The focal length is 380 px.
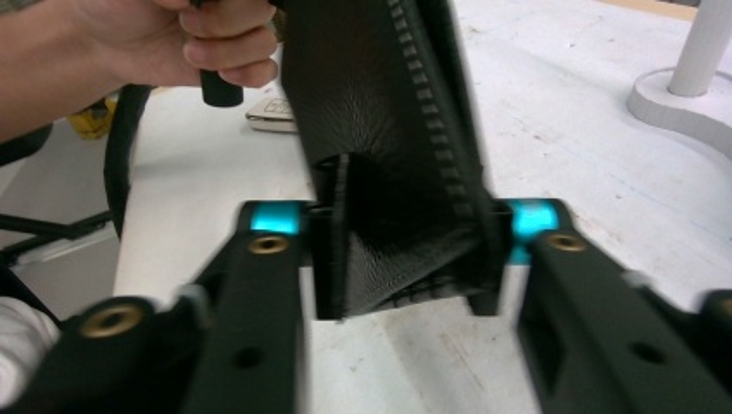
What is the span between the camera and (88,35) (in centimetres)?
21.1

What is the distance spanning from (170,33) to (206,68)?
3.4 cm

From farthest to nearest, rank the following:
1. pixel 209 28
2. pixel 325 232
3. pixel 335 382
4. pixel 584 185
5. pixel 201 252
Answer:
pixel 201 252, pixel 584 185, pixel 209 28, pixel 335 382, pixel 325 232

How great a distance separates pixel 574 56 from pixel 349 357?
0.318 metres

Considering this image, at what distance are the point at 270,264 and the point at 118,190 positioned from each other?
0.314m

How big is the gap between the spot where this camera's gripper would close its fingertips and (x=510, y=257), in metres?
0.035

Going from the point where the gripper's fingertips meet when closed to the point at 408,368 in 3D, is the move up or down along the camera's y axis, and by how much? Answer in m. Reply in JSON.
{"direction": "down", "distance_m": 0.064}

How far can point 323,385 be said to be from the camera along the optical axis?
165mm

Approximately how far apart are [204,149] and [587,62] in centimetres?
34.4

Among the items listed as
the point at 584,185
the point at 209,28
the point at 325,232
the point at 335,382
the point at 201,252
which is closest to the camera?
the point at 325,232

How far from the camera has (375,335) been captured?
177 millimetres

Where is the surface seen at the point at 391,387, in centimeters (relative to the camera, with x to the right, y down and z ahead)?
(1.1, 7.7, 15.8)

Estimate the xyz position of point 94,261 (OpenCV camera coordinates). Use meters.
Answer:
(-0.891, 0.181, 1.222)

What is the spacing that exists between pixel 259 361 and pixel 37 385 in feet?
0.089

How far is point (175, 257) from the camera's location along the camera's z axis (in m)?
0.246

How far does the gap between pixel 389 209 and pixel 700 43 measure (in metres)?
0.247

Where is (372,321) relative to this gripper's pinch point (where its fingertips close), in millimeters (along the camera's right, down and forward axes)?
(-6, 50, 70)

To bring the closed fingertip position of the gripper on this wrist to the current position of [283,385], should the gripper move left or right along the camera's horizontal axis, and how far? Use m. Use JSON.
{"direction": "left", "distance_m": 0.019}

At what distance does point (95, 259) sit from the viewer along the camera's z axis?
1.228 metres

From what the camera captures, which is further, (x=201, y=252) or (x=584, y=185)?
(x=201, y=252)

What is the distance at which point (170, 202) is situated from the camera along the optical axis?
0.294 meters

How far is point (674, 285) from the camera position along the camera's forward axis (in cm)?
16.4

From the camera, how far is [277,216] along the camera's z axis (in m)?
0.091

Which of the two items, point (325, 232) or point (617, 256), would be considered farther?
point (617, 256)

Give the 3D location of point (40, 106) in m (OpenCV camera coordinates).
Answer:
(-0.212, -0.065, 0.243)

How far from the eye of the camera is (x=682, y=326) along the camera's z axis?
61 millimetres
